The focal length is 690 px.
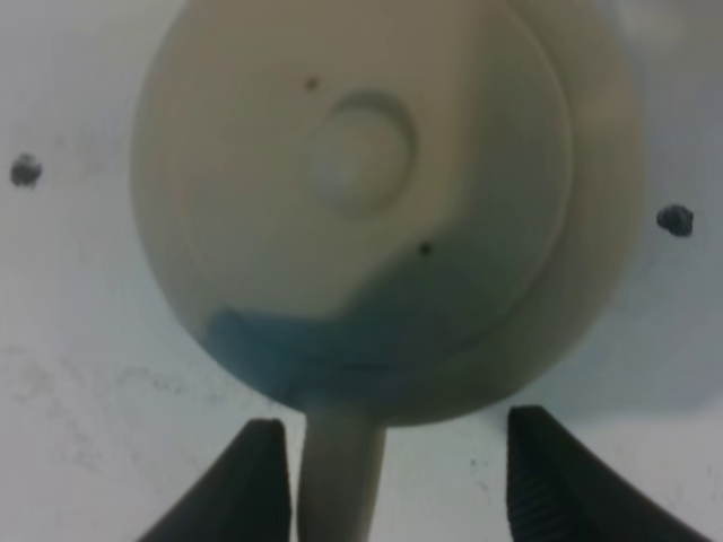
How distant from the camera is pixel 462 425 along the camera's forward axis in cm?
10.8

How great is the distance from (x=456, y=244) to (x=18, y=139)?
0.363 feet

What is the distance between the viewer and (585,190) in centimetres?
16.5

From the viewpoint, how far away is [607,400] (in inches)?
6.68

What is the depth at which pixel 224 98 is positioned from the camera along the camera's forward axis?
0.159m

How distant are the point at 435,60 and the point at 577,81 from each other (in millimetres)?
34

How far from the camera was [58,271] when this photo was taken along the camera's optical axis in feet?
0.574

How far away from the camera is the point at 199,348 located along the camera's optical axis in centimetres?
17.4

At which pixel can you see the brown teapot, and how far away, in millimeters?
[363,193], 159 millimeters

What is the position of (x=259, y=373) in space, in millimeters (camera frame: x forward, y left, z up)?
(171, 26, -25)

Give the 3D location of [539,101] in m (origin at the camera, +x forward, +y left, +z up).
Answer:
(0.161, -0.041, 0.040)

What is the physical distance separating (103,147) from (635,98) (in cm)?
12.7

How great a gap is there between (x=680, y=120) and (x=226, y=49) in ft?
0.347

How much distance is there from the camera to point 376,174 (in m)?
0.159

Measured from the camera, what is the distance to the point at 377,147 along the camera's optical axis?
159mm
